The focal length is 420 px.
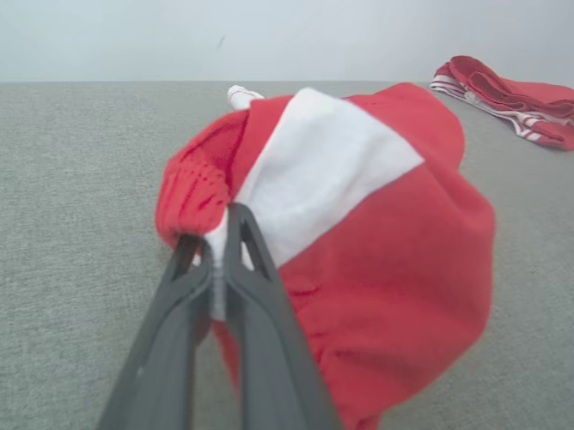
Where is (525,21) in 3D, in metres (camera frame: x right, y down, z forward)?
(0.439, -0.360, 0.836)

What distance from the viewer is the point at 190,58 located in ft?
1.952

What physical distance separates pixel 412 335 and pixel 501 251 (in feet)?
0.643

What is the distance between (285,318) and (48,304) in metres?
0.154

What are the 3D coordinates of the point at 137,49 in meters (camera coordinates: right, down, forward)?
(-0.205, -0.232, 0.551)

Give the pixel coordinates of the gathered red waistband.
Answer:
[191,193]

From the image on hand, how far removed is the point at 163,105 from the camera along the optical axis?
0.359 m

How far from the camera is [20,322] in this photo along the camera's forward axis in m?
0.168

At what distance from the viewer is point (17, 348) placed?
16.0 cm

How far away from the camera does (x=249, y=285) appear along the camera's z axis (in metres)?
0.080

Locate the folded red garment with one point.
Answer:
(538, 111)

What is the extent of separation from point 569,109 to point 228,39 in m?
0.421

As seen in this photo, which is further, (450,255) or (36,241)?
(36,241)

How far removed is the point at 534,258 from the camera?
30.5 centimetres

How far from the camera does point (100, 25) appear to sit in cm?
51.0

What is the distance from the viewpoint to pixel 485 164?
0.393 meters

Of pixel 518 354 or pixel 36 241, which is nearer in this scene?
pixel 36 241

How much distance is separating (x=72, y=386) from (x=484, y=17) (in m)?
0.873

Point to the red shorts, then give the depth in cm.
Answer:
[393, 264], 13.2 cm

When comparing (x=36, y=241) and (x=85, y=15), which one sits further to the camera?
(x=85, y=15)
